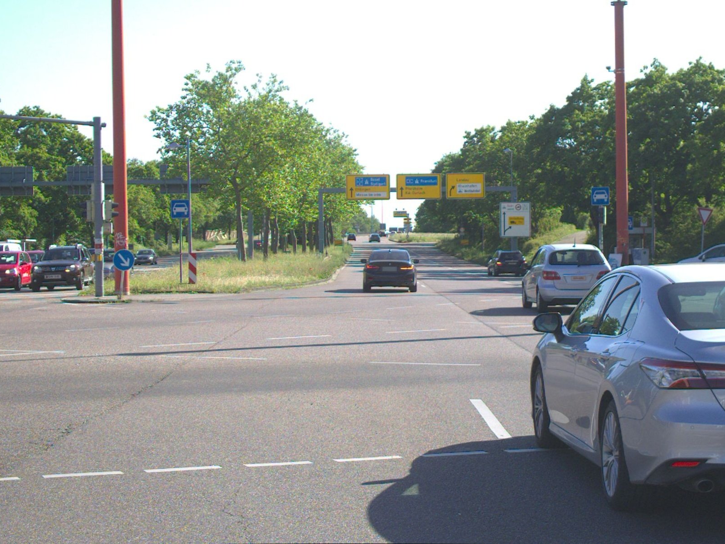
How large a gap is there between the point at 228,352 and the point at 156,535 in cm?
1353

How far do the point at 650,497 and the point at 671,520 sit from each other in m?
0.22

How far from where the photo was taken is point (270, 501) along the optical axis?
381 inches

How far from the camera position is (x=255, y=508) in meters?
9.52

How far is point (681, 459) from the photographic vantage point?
8.01 metres

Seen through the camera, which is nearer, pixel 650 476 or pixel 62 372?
pixel 650 476

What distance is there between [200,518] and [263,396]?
6844mm

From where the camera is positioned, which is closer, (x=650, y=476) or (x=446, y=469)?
(x=650, y=476)

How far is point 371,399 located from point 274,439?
10.9ft

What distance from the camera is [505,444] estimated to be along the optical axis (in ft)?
40.2

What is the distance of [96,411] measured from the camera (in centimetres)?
1442

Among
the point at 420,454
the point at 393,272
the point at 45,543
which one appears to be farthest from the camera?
the point at 393,272

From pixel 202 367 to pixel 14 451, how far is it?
767cm

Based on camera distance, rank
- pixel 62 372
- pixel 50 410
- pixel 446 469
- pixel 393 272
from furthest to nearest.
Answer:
pixel 393 272, pixel 62 372, pixel 50 410, pixel 446 469

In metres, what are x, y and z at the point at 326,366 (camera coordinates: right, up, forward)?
(-0.45, -1.19, 19.80)

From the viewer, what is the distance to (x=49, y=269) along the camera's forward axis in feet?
179

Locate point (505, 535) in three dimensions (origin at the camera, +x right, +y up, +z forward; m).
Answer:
(0.78, -1.43, 8.53)

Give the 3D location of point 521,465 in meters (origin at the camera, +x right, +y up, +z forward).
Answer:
(1.15, -1.39, 11.22)

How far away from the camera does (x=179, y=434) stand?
501 inches

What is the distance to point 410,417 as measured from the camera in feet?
46.4

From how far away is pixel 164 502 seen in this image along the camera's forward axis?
9.52 meters

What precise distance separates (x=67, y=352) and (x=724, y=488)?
15475 millimetres

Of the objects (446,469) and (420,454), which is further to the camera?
(420,454)
